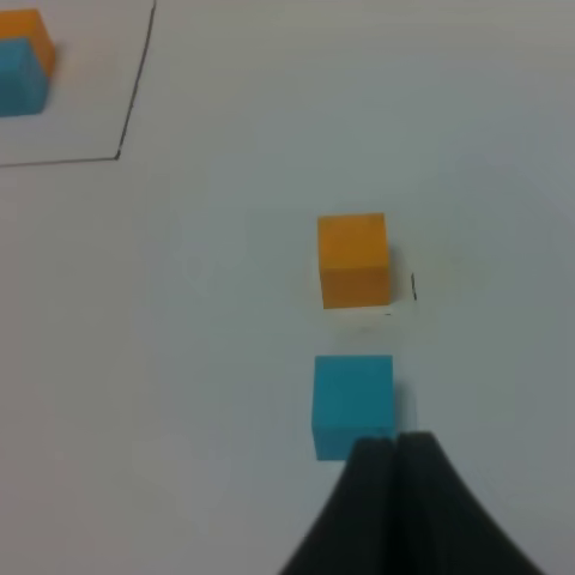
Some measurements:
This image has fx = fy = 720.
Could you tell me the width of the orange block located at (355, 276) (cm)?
Close to 3.9 centimetres.
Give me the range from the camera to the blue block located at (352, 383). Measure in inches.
14.3 inches from the camera.
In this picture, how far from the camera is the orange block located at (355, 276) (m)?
It's about 0.409 metres away.
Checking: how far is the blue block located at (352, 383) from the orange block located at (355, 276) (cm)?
Around 7.2 centimetres.
